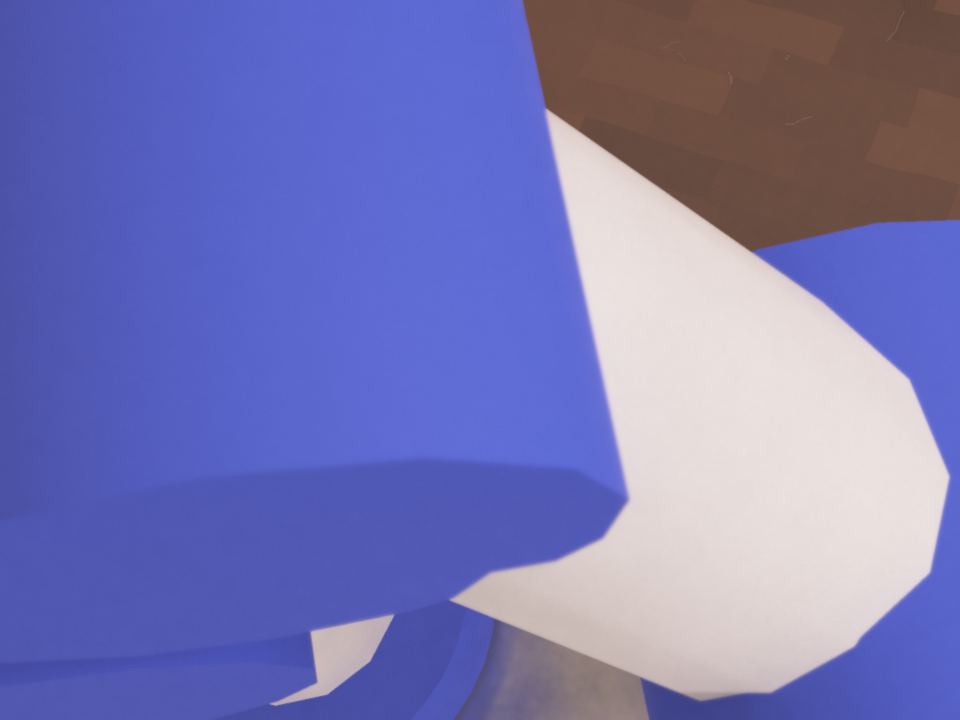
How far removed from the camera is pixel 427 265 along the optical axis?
133 mm

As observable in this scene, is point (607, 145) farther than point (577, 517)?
Yes

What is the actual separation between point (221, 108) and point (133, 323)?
23 millimetres

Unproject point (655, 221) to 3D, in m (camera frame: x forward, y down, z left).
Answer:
(0.183, -0.018, -0.023)

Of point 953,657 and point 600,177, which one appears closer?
point 600,177

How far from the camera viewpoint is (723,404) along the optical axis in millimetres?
183

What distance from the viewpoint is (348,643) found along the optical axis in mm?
366

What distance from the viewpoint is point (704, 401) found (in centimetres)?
18.0

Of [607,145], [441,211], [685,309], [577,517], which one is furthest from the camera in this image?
[607,145]

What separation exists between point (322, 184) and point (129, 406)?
0.028m

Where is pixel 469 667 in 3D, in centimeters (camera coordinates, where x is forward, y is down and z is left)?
(40.0, 8.8, 0.3)

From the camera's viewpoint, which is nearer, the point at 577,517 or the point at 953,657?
the point at 577,517

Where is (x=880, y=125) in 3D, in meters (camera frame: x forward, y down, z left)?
(0.459, -0.077, -0.132)

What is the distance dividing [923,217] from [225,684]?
300 mm

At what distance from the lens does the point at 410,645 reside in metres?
0.394

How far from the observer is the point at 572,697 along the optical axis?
0.417 metres

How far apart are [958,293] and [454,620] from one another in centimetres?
20.6

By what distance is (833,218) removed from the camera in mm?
452

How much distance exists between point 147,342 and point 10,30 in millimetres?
36

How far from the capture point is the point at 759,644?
0.668 ft

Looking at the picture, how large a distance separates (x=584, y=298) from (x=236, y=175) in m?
0.049

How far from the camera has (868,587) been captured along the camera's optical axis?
0.204 meters

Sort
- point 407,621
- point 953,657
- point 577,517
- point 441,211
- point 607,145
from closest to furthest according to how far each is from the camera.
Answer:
point 441,211 → point 577,517 → point 953,657 → point 407,621 → point 607,145
